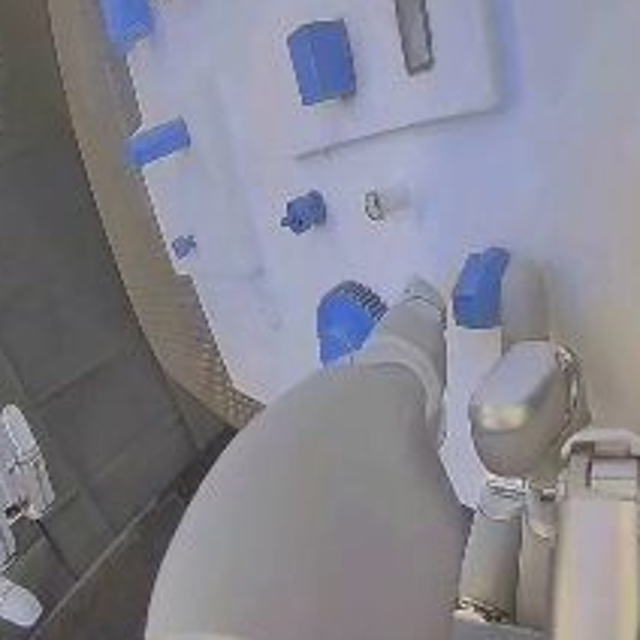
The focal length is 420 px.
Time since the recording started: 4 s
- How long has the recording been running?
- The recording has been running for 4 s.
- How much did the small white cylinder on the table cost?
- Can't tell from the photo.
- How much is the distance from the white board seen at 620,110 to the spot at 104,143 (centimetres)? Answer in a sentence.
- Measured in 3D, the distance from the white board seen at 620,110 to the spot at 104,143 is 57.0 centimeters.
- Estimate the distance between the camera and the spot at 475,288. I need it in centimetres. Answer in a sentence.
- The spot at 475,288 appears at a camera distance of 12.9 centimeters.
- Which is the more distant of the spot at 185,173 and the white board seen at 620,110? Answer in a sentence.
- Ranking the spot at 185,173 and the white board seen at 620,110 by depth, the farther comes out as the spot at 185,173.
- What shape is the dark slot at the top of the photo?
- A long, narrow rectangle.
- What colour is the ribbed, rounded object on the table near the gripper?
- The ribbed, rounded object is blue.
